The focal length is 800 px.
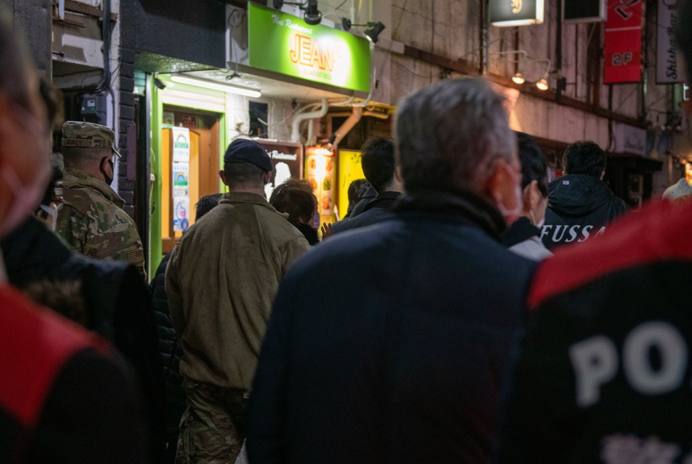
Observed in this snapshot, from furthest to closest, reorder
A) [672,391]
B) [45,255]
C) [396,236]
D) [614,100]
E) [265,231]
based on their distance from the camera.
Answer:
[614,100], [265,231], [396,236], [45,255], [672,391]

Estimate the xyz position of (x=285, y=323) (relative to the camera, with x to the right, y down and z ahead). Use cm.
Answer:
(-16, 24, 212)

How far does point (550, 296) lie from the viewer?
1.17 metres

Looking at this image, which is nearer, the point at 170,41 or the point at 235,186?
the point at 235,186

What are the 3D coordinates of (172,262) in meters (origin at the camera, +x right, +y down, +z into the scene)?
(-0.98, 0.17, 4.56)

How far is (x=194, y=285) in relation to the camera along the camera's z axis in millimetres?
4453

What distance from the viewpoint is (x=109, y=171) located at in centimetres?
521

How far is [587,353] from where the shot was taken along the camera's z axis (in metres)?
1.13

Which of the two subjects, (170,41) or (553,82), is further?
(553,82)

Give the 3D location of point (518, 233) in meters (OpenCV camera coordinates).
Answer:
(0.61, 0.01, 2.85)

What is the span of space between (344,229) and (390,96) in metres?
8.02

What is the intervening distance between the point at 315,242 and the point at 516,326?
4.80 meters

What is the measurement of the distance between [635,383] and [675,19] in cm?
56

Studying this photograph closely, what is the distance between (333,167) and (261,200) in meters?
7.82

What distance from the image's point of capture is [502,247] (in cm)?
197

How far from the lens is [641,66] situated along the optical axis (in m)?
19.9

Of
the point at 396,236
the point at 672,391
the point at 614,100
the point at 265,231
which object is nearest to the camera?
the point at 672,391

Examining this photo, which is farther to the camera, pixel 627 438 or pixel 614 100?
pixel 614 100

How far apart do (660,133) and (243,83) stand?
1923 centimetres

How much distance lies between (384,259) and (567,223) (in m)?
4.19

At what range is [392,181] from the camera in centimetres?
511

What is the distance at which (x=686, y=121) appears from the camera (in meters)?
1.38

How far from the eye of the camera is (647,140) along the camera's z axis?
24688 mm
